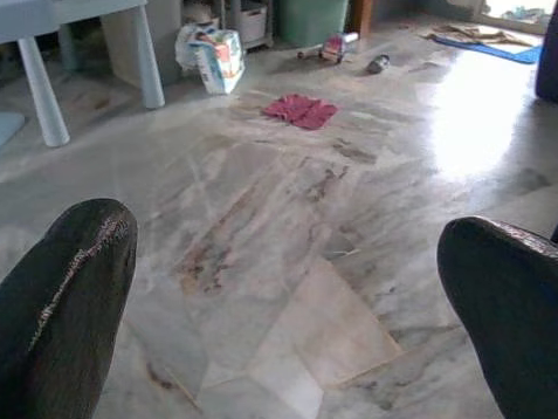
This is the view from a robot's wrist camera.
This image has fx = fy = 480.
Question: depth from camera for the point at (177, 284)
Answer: Approx. 1136 mm.

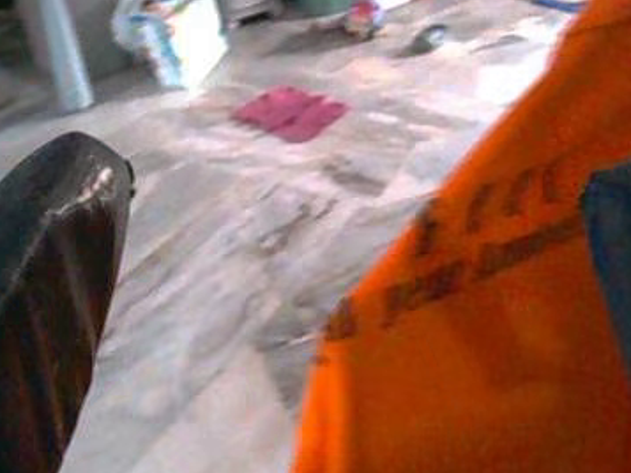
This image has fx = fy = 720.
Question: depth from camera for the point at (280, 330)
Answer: Approx. 1209 mm.

